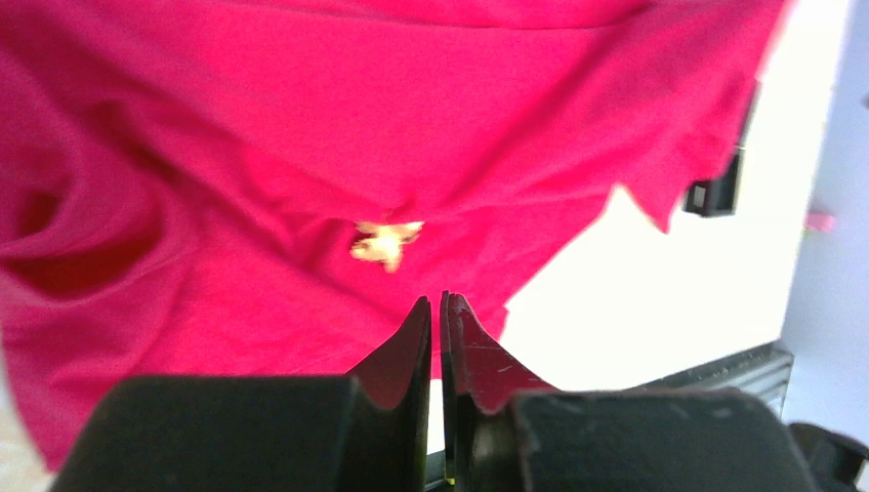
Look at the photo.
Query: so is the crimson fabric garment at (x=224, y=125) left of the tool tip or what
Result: yes
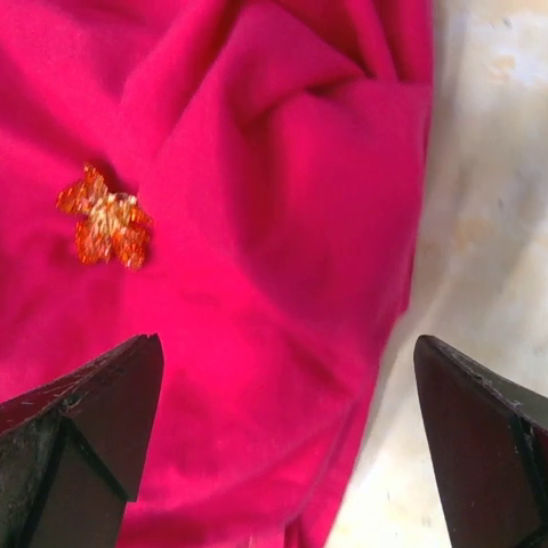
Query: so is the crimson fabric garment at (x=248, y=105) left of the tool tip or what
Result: yes
